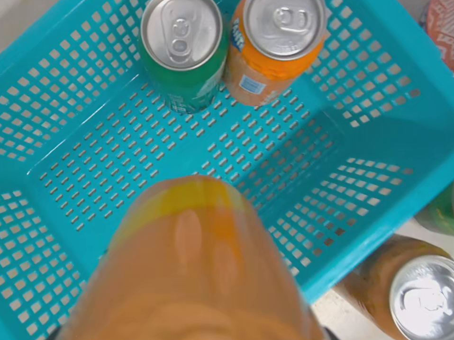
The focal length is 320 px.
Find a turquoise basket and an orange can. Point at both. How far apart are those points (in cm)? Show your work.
Turquoise basket: pixel (23, 170), depth ≈ 31.6 cm
Orange can: pixel (279, 16), depth ≈ 20.2 cm
Offset across the image ≈ 24.0 cm
Depth offset = 31.6 - 20.2 = 11.4 cm
Straight-line distance = √(offset across the image² + depth offset²) = √(24.0² + 11.4²) = 26.6 cm
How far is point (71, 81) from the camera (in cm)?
27.4
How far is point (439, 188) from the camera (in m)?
0.21
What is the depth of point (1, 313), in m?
0.22
